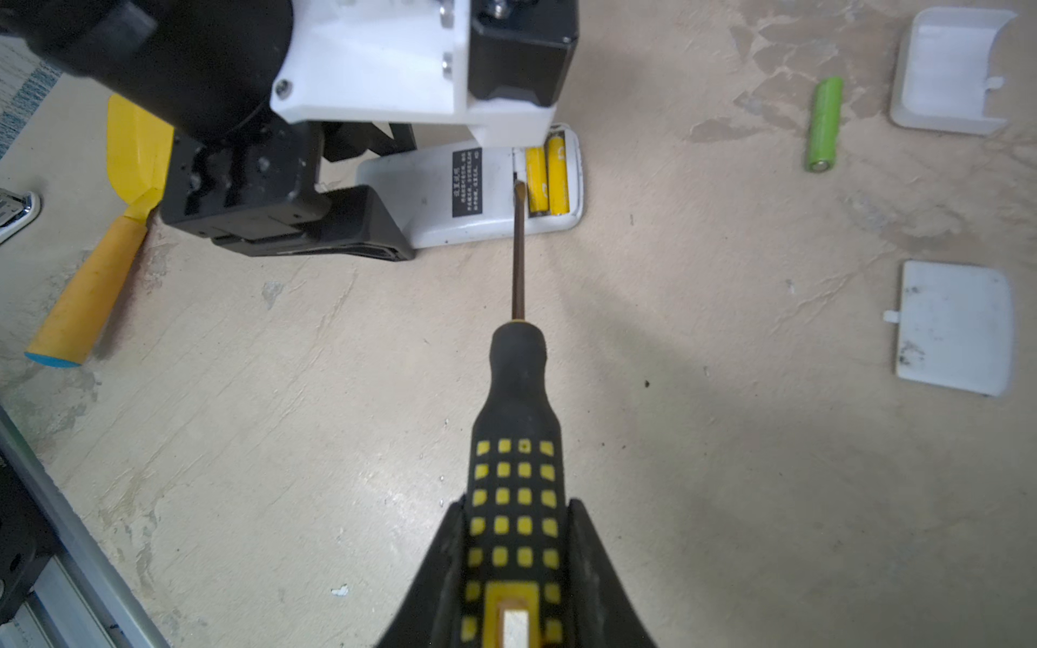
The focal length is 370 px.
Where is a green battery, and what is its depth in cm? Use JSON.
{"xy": [829, 88], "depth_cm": 17.5}
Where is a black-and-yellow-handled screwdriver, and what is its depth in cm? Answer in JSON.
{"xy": [516, 581], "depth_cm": 6.6}
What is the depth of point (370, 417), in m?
0.201
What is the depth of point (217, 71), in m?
0.104
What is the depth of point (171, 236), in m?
0.270
